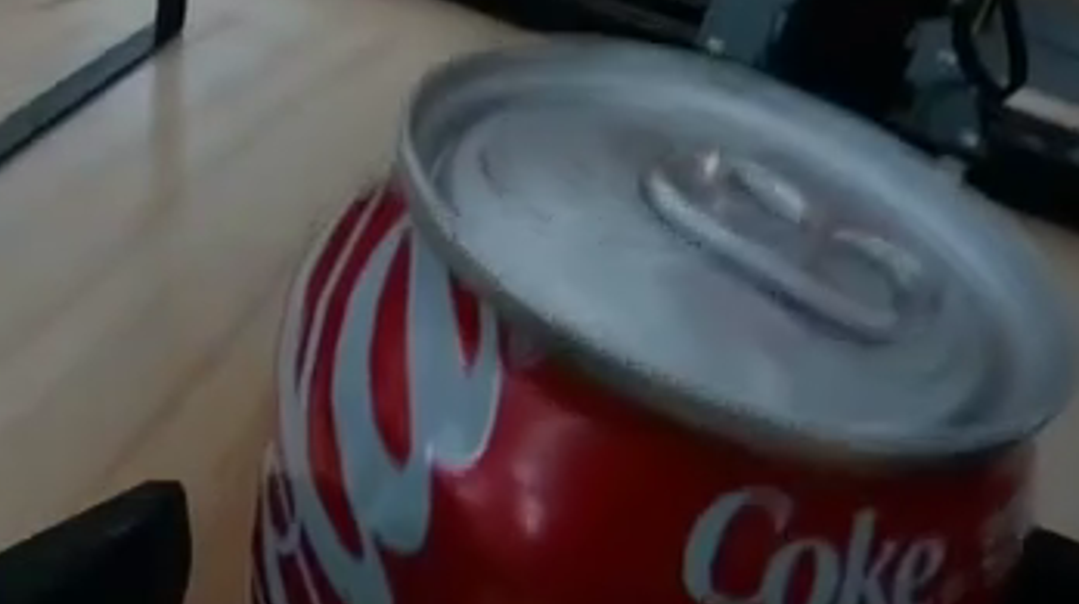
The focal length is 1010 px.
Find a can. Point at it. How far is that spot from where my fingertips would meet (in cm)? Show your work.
Where the fingertips would meet: at (552, 538), depth: about 11.0 cm
Can: at (677, 357), depth: about 6.6 cm
Ahead = object depth - fingertip depth = 6.6 - 11.0 = -4.4 cm
Right of the fingertips: about 0.4 cm
Down from the fingertips: about -1.9 cm
Straight-line distance = sqrt(ahead^2 + right^2 + down^2) = sqrt((-4.4)^2 + 0.4^2 + (-1.9)^2) = 4.8 cm
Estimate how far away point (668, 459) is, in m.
0.066
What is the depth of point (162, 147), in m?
0.298
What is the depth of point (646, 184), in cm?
8.0
